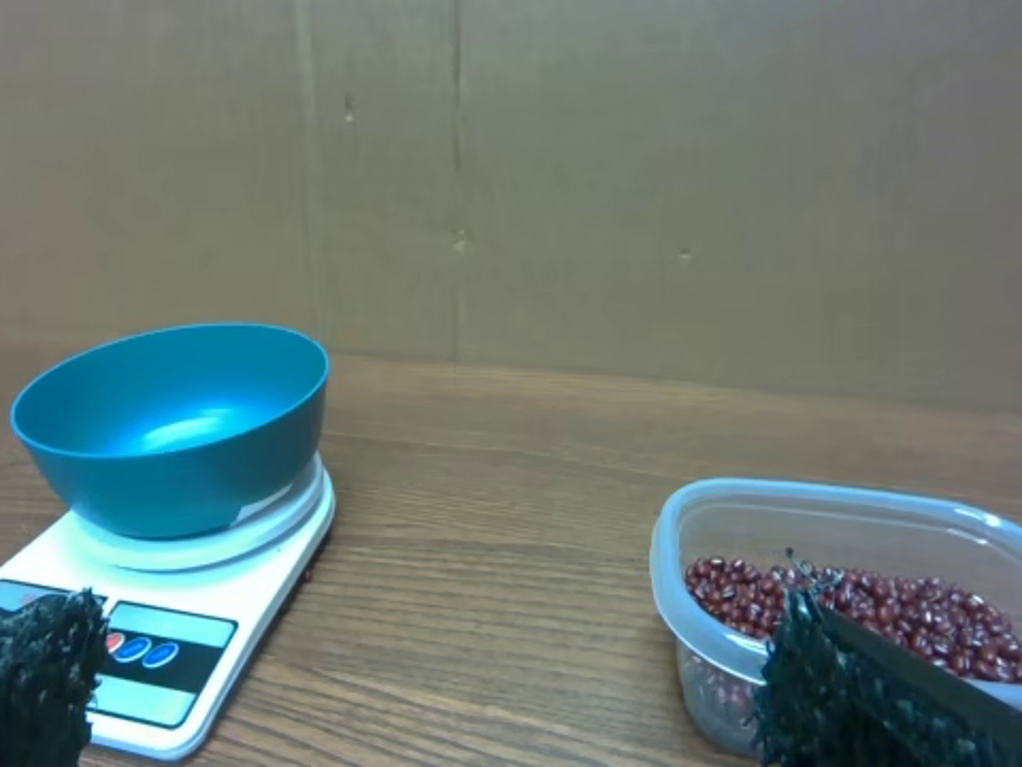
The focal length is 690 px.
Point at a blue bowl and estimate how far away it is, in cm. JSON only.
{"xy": [165, 425], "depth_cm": 45.0}
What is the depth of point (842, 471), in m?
0.468
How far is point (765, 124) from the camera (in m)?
0.515
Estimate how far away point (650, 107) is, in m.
0.532
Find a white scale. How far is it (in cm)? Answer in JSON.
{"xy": [199, 589], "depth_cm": 34.4}
